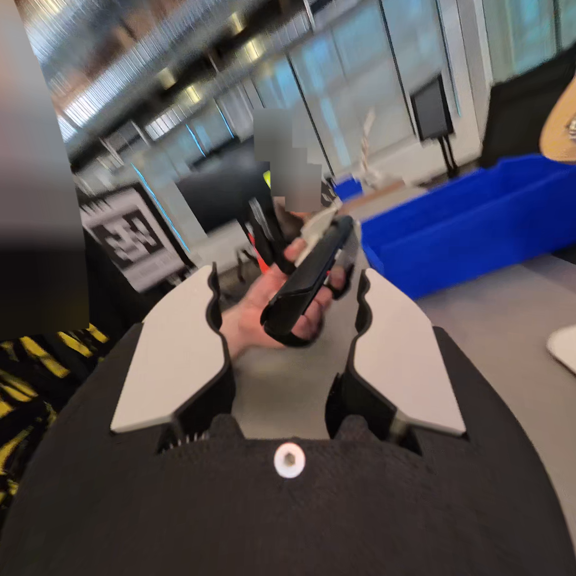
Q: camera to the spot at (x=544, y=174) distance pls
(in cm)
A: 38.5 cm
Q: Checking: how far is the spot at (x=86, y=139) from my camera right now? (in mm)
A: 3384 mm
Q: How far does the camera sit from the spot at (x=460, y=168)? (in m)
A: 4.274 m
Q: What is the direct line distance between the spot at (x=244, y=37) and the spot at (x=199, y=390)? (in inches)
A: 203.7 in
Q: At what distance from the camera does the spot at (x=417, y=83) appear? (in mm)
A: 4072 mm
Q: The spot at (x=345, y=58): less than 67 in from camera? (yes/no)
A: no
